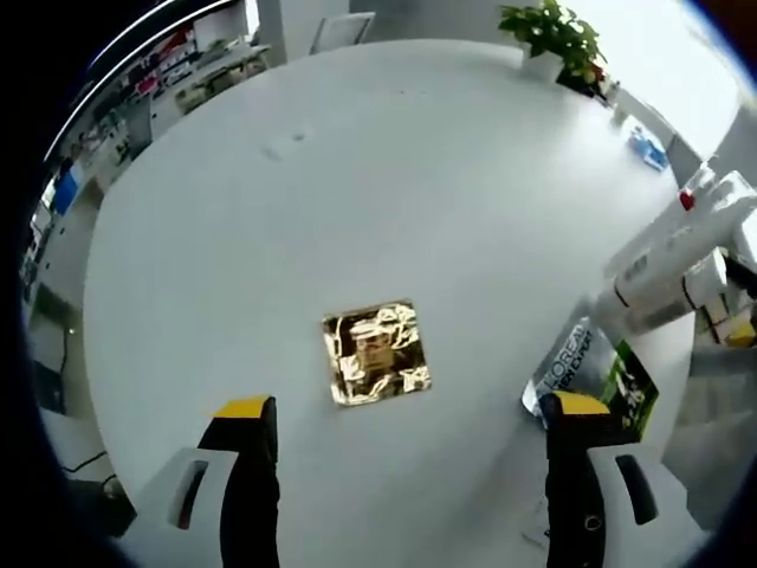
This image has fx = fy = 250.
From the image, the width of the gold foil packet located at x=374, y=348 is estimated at 6.1 cm.
